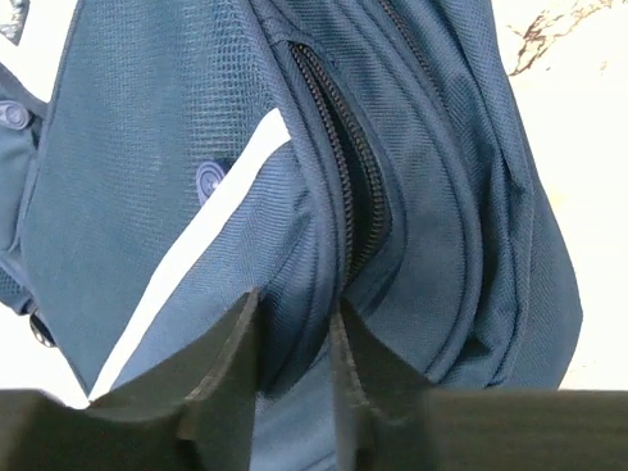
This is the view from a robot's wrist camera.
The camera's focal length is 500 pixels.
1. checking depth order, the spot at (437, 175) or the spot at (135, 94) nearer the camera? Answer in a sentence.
The spot at (437, 175) is nearer the lens.
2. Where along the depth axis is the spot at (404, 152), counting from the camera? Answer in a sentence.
It's roughly 149 millimeters from the lens.
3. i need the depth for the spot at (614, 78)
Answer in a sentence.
The depth is 159 millimeters.
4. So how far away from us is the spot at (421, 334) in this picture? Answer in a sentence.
The camera is 162 millimeters from the spot at (421, 334).
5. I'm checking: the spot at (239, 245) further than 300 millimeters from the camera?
no
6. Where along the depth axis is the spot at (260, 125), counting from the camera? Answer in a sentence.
That's 142 millimeters.
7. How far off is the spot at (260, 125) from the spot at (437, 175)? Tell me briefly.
Somewhere around 55 millimeters.
